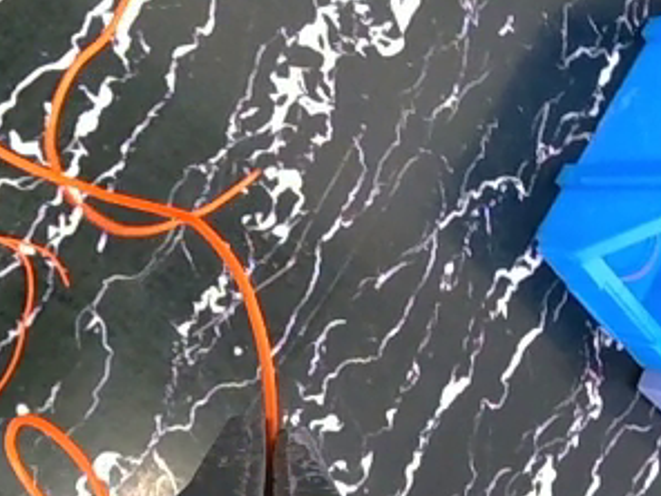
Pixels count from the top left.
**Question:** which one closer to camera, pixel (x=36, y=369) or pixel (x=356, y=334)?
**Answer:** Pixel (x=36, y=369).

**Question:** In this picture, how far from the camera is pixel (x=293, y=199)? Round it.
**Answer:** 20 inches.

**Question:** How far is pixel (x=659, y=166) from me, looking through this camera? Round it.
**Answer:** 22 inches.

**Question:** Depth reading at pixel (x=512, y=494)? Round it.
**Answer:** 25 inches.

